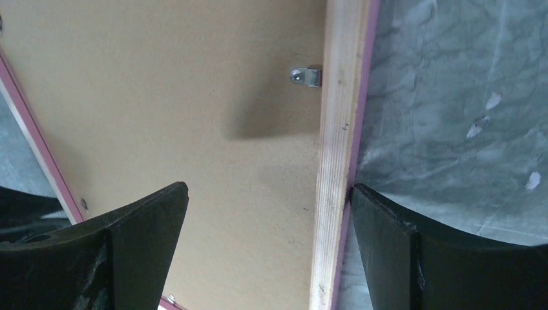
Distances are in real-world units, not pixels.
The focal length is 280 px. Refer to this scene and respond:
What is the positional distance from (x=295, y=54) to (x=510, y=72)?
87 millimetres

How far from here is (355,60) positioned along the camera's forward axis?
0.116m

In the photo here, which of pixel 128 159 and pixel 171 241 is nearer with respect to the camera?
pixel 171 241

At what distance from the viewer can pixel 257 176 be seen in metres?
0.184

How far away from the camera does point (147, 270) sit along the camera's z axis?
10.5 cm

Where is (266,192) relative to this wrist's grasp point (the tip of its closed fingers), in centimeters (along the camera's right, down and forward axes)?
(-0.3, 0.7, 3.7)

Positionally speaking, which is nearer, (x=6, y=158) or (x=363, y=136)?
(x=363, y=136)

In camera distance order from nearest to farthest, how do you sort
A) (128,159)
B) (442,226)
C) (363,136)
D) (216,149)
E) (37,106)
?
(442,226) < (363,136) < (216,149) < (128,159) < (37,106)

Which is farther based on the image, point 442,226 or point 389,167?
point 389,167

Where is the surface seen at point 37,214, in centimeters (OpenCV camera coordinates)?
(-29.5, 7.4, 33.8)

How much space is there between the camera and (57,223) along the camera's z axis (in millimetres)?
346

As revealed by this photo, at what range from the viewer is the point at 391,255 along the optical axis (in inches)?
3.71

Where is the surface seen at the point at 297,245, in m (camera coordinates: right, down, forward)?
(0.013, 0.063, 0.193)

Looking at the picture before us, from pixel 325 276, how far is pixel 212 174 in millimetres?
105

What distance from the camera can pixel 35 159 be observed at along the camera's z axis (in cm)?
36.6

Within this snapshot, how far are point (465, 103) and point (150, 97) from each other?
19.1 cm

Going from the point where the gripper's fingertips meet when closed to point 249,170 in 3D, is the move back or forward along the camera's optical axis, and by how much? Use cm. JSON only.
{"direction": "forward", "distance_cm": 3.6}

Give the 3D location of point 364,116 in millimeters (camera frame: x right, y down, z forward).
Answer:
(41, -18, 136)

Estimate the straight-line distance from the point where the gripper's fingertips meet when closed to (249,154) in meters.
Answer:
0.038

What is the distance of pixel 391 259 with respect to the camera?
0.310 feet

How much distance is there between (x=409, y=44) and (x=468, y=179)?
0.067 meters

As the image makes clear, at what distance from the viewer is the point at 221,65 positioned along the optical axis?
0.160m

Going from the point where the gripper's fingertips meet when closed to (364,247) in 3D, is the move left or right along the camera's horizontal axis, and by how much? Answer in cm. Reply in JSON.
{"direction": "right", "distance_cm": 4.4}

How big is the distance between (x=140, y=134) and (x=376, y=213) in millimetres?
194

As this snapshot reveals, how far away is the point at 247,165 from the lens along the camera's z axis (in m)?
0.184

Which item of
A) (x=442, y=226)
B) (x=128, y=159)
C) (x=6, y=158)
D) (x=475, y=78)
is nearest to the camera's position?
(x=442, y=226)

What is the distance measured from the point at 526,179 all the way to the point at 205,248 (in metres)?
0.233
